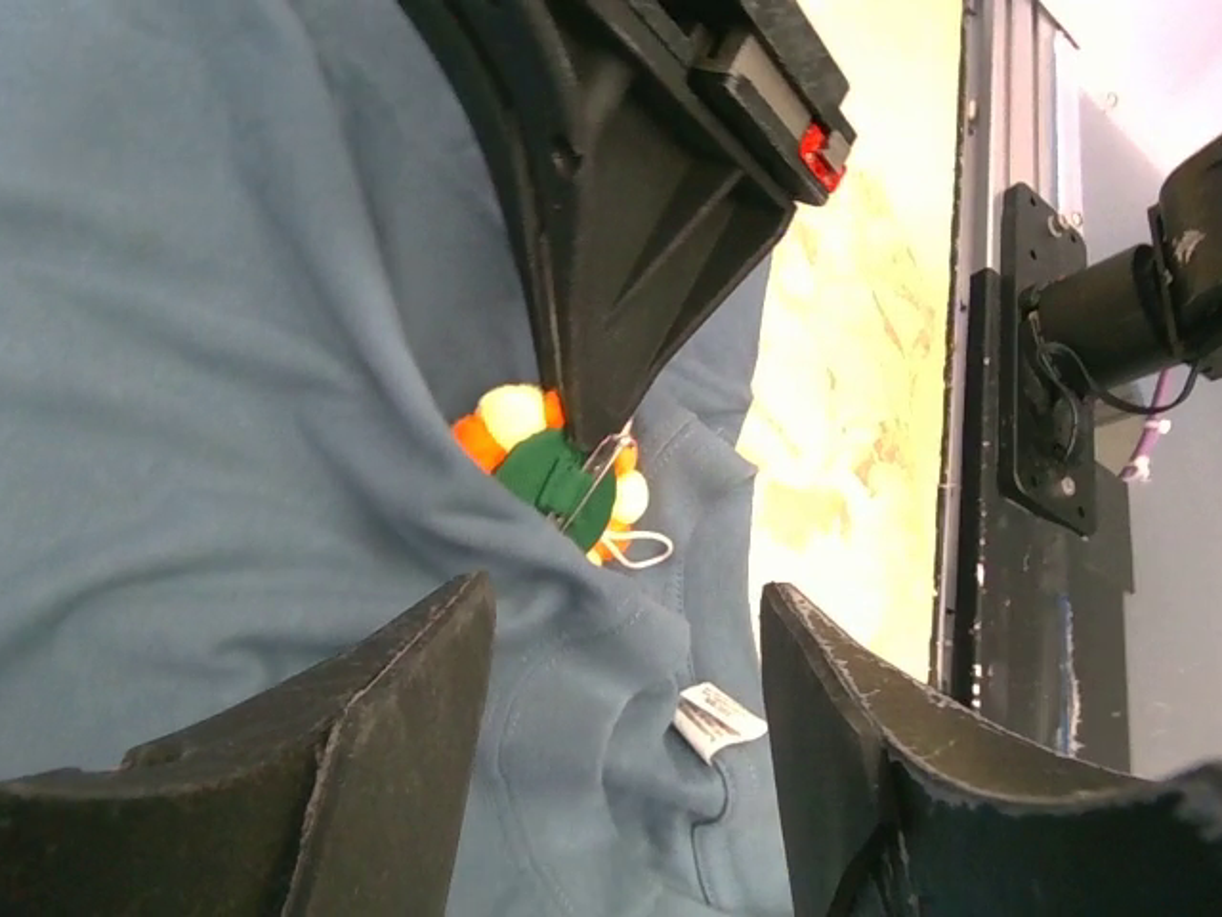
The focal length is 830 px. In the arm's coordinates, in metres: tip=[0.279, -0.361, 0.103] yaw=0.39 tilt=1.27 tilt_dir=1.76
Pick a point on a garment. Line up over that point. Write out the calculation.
Garment: pixel (188, 316)
Going straight down, the gripper lands at: (457, 657)
Gap right in the picture ≈ -0.078 m
Gap up in the picture ≈ 0.074 m
Picture right, in the arm's axes = (cos(yaw), sin(yaw)) = (cos(0.39), sin(0.39)) = (0.925, 0.380)
Picture up, in the arm's axes = (-sin(yaw), cos(yaw)) = (-0.380, 0.925)
Move = gap right × picture right + gap up × picture up = -0.078 × (0.925, 0.380) + 0.074 × (-0.380, 0.925) = (-0.100, 0.039) m
New position = tip + move = (0.279, -0.361) + (-0.100, 0.039) = (0.179, -0.322) m
Length of the move = √((-0.100)² + 0.039²) = 0.107 m
Lined up before moving (within 0.02 m)? 0.107 ≥ 0.02, so no
